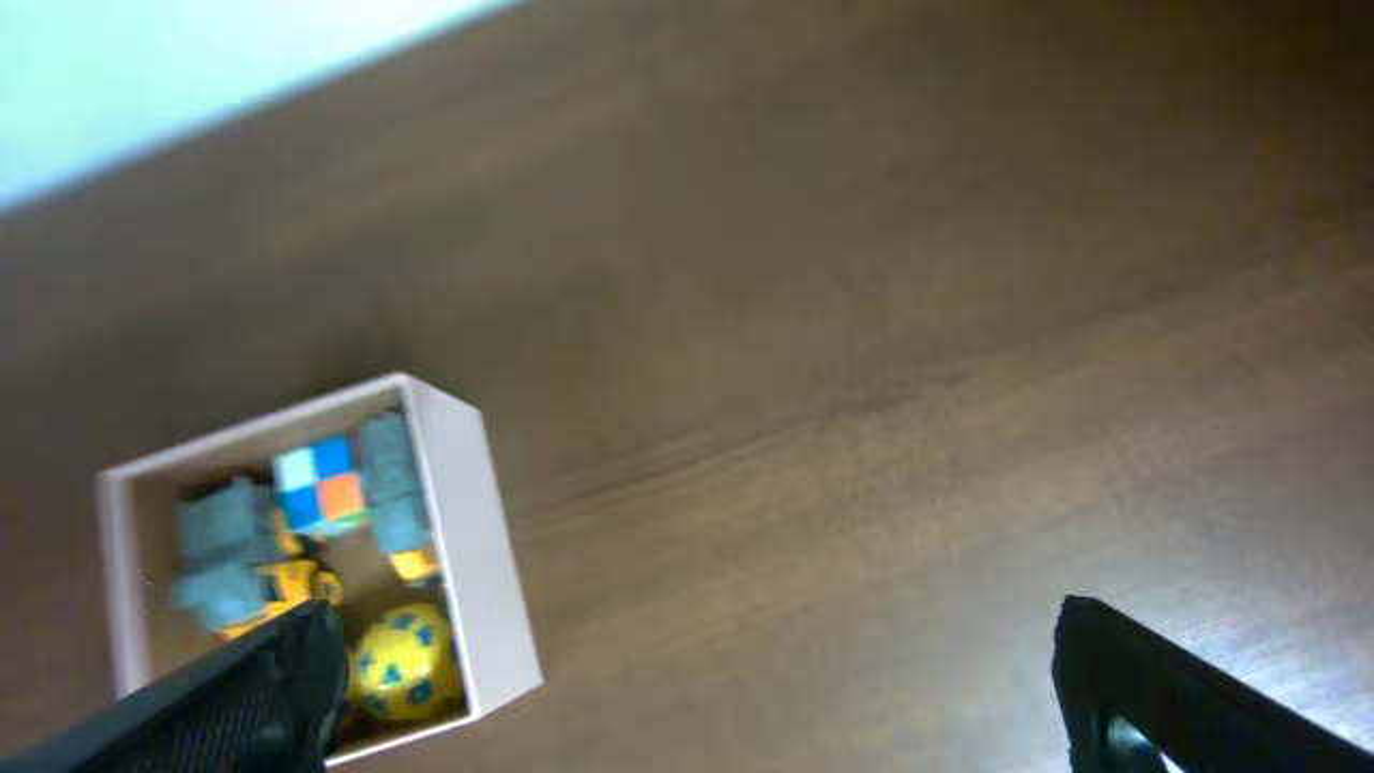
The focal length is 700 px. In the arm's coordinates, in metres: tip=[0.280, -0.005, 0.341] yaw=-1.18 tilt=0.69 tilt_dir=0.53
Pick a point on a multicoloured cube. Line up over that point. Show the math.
Multicoloured cube: pixel (316, 469)
Going straight down, the gripper lands at: (748, 581)
Gap right in the image ≈ -0.264 m
Gap up in the image ≈ 0.066 m
Image right, in the arm's axes = (cos(yaw), sin(yaw)) = (cos(-1.18), sin(-1.18)) = (0.381, -0.925)
Image up, in the arm's axes = (-sin(yaw), cos(yaw)) = (0.925, 0.381)
Move = gap right × image right + gap up × image up = -0.264 × (0.381, -0.925) + 0.066 × (0.925, 0.381) = (-0.040, 0.269) m
Target = tip + move = (0.280, -0.005) + (-0.040, 0.269) = (0.240, 0.264) m
Length of the move = √((-0.040)² + 0.269²) = 0.272 m
Lined up already (within 0.02 m)? 0.272 ≥ 0.02, so no
